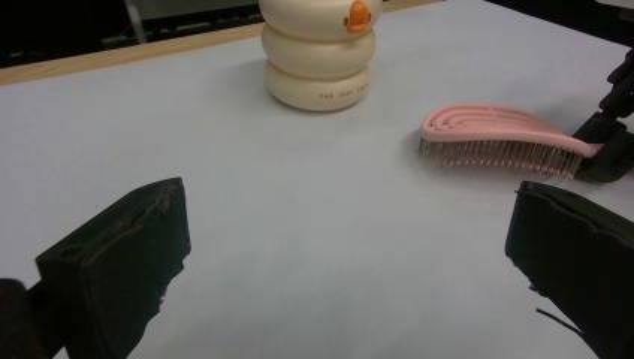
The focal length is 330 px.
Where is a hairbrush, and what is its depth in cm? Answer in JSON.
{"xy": [495, 135], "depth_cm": 22.8}
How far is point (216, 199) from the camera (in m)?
0.221
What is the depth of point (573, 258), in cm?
7.1
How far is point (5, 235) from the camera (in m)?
0.194
